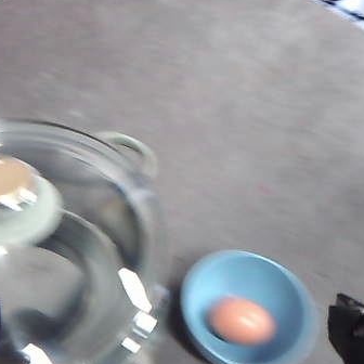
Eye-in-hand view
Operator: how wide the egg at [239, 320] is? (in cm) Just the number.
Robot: 4.4
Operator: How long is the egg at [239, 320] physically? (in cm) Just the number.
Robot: 6.5
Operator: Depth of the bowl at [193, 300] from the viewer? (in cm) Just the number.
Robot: 47.8
